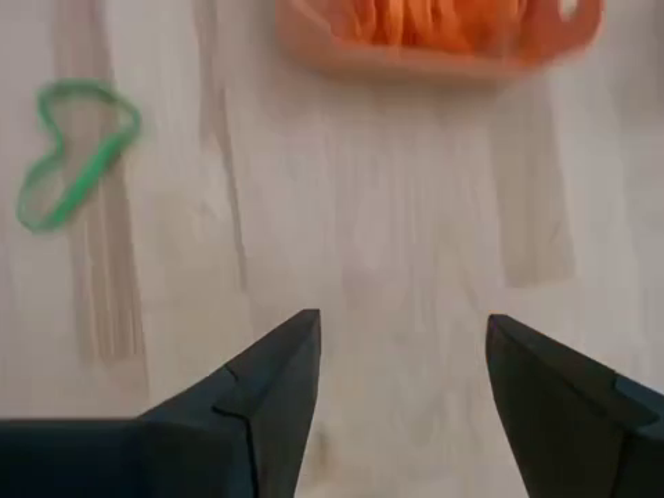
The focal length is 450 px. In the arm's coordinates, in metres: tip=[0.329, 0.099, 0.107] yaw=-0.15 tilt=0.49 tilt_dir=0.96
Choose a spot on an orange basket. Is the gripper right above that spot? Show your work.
Orange basket: at (440, 35)
Spot straight below the gripper: (332, 306)
Offset right in the picture ≈ 0.048 m
Offset up in the picture ≈ 0.132 m
Picture right, in the arm's axes = (cos(yaw), sin(yaw)) = (cos(-0.15), sin(-0.15)) = (0.989, -0.149)
Picture up, in the arm's axes = (-sin(yaw), cos(yaw)) = (0.149, 0.989)
Move = offset right * picture right + offset up * picture up = 0.048 * (0.989, -0.149) + 0.132 * (0.149, 0.989) = (0.067, 0.123) m
Target = tip + move = (0.329, 0.099) + (0.067, 0.123) = (0.396, 0.222) m
Length of the move = sqrt(0.067^2 + 0.123^2) = 0.140 m
Lined up (within 0.02 m)? 0.140 >= 0.02, so no
